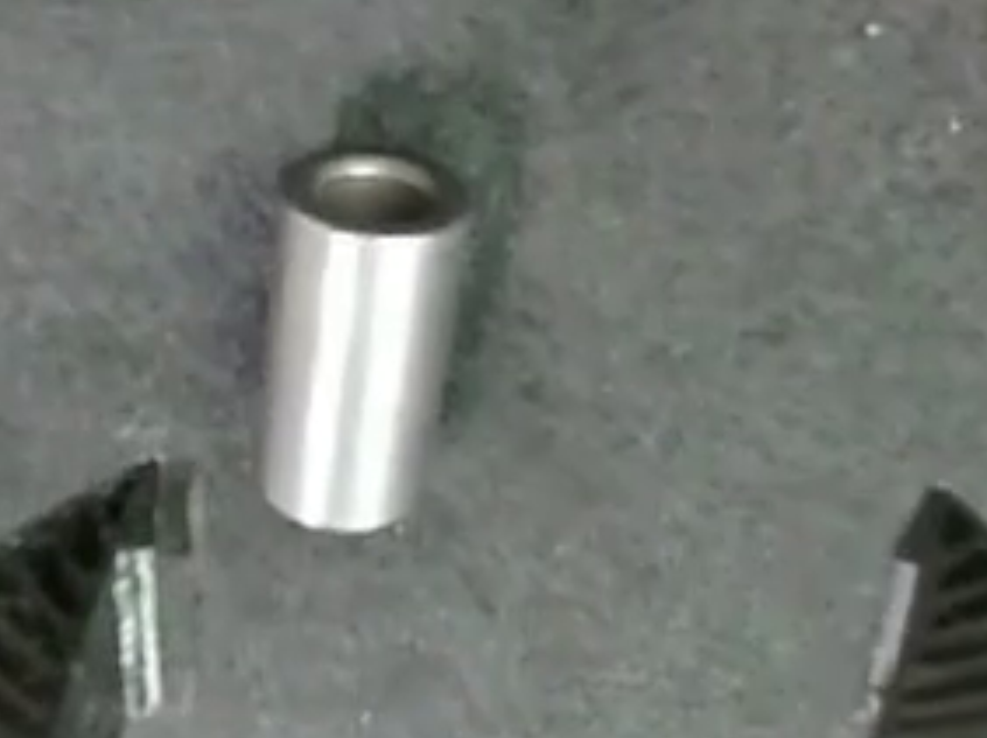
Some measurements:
What's the actual width across the short grey metal sleeve? (in inches) Format: JSON
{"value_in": 0.7}
Along its longest axis, how long is the short grey metal sleeve? (in inches) Format: JSON
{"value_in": 1.5}
